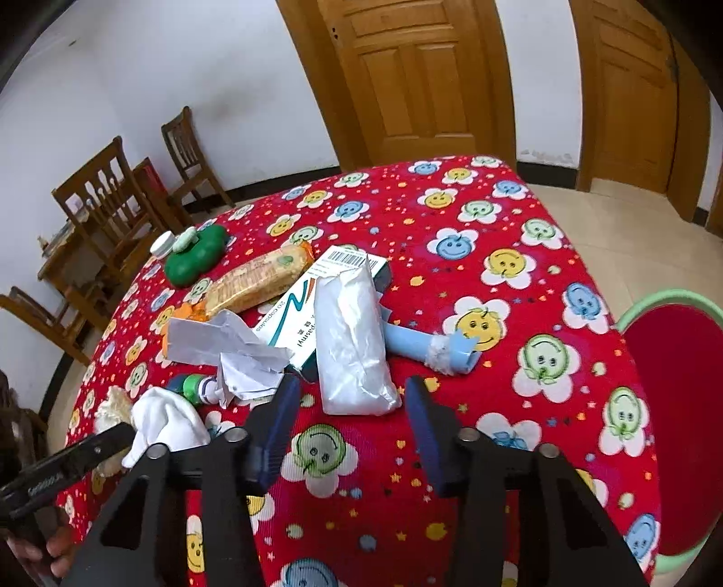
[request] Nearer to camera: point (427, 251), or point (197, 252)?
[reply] point (427, 251)
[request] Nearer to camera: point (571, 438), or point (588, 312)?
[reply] point (571, 438)
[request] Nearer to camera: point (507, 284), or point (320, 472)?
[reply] point (320, 472)
